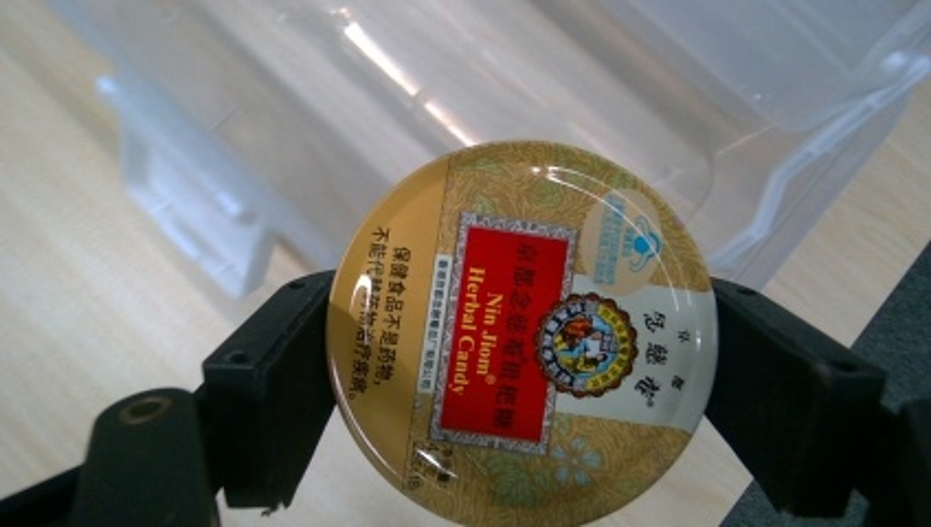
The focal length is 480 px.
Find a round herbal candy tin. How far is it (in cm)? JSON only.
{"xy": [521, 323], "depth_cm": 7.2}
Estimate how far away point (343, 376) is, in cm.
7.2
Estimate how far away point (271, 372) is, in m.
0.06
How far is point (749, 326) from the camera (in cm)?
7.4
